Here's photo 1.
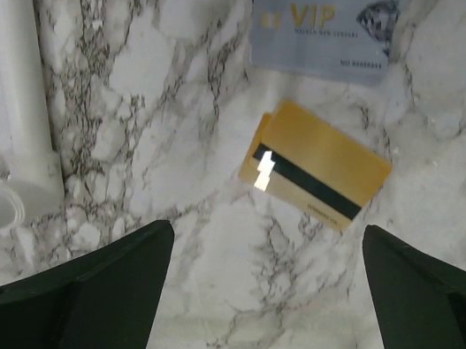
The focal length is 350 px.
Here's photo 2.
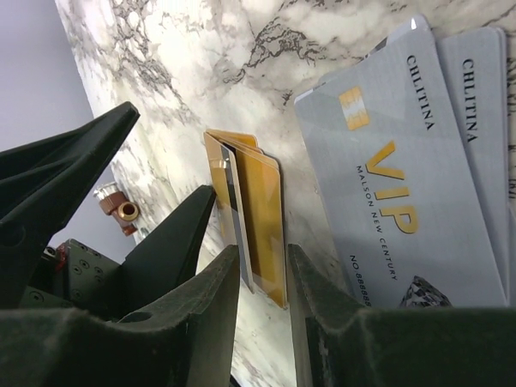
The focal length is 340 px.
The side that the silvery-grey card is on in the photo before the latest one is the right.
